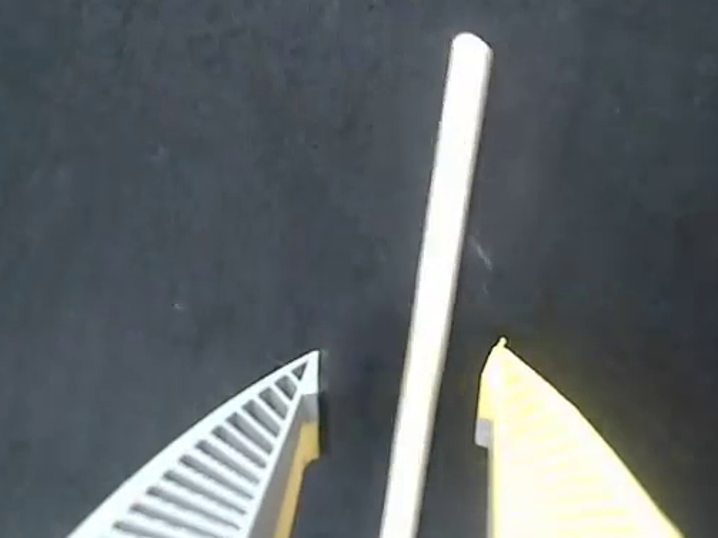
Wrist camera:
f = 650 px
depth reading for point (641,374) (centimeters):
12.5
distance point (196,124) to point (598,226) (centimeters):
8.5
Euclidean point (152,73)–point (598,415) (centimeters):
11.6
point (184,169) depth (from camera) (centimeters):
14.0
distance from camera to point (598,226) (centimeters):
12.6
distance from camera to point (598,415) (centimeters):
12.7
